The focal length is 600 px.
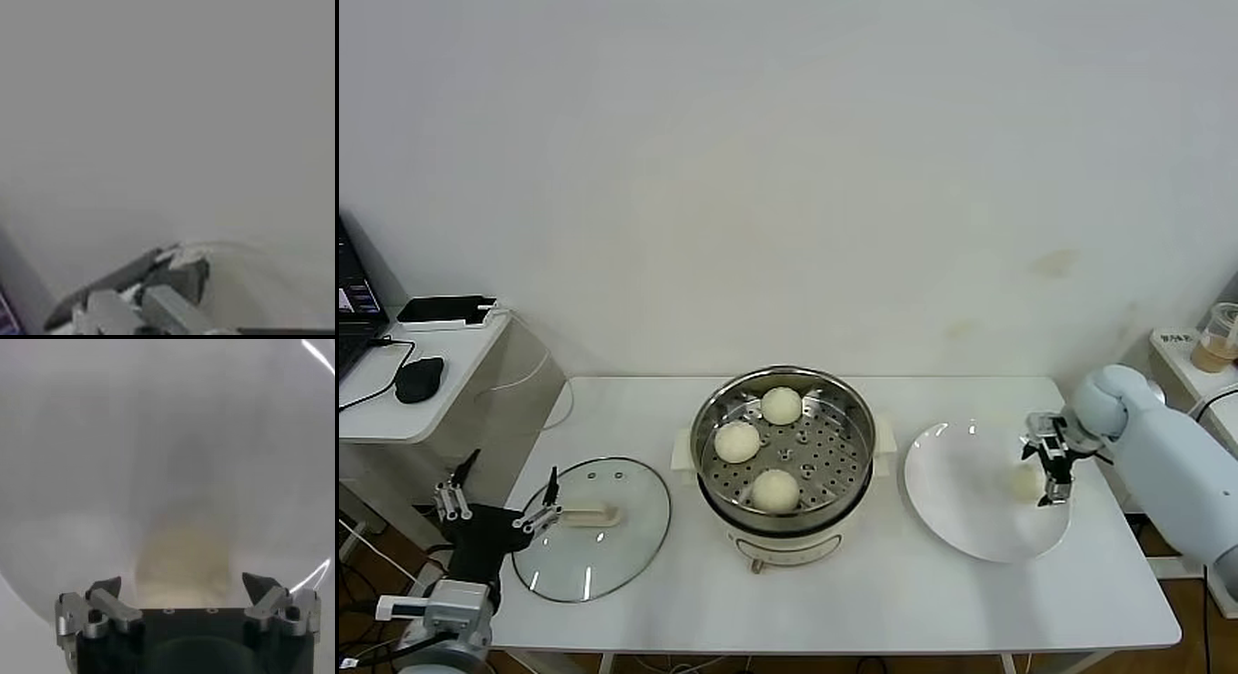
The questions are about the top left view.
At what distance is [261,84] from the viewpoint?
667 millimetres

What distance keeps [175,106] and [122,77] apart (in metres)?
0.070

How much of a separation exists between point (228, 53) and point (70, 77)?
19.3cm

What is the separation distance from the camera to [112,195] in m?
0.771

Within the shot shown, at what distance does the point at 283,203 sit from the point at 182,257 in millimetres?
138

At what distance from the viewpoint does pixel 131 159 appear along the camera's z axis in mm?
747

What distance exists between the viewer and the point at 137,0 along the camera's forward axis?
0.685 m

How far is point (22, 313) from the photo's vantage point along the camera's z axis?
0.861 metres

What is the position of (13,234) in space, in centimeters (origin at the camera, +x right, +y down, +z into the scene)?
(-18.9, 8.3, 83.6)

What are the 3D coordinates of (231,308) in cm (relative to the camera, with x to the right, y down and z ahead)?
(8.3, 17.7, 76.6)

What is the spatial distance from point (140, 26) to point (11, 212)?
0.982 feet

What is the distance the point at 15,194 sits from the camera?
32.11 inches

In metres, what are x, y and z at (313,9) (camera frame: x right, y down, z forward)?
(0.156, -0.169, 0.622)

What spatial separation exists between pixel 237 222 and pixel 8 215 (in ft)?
0.978

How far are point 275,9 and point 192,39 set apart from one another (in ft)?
0.332

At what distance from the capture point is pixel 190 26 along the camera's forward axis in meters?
0.674

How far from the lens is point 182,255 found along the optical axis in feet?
2.446

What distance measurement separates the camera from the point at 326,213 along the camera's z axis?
0.688 meters
